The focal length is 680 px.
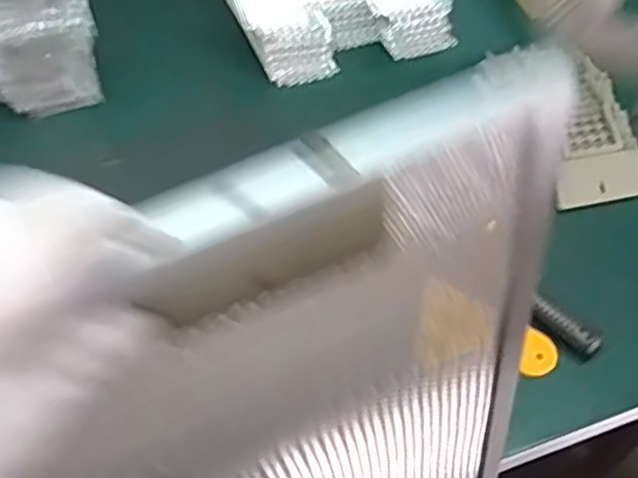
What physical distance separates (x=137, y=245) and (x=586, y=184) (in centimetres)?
50.3

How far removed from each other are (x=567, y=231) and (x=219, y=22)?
43.3 centimetres

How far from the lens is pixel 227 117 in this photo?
0.669 metres

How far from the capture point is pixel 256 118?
677 millimetres

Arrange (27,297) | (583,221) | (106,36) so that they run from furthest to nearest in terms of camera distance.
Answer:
(106,36)
(583,221)
(27,297)

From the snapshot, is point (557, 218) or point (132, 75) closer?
point (557, 218)

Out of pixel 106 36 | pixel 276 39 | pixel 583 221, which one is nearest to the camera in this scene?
pixel 583 221

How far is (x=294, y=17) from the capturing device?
68.4 centimetres

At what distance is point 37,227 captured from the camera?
149mm

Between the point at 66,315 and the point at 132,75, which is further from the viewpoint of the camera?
the point at 132,75

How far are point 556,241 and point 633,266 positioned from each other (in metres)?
0.066

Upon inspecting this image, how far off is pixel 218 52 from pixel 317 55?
0.356 feet

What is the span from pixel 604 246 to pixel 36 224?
0.527 metres

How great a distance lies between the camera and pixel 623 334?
0.561m

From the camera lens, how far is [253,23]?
2.209 ft

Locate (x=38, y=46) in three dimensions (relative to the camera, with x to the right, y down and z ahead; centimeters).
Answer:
(-25.0, -17.2, 61.2)

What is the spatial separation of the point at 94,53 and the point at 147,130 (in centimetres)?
13.7

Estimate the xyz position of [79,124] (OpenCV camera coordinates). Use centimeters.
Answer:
(-23.0, -11.0, 65.6)

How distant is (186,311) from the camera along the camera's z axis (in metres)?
0.195

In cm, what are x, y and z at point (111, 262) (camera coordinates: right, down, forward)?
(-5.1, 0.6, 16.8)

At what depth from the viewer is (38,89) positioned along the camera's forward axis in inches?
24.90

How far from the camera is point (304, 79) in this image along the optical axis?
69.3 cm

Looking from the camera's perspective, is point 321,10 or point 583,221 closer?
point 583,221
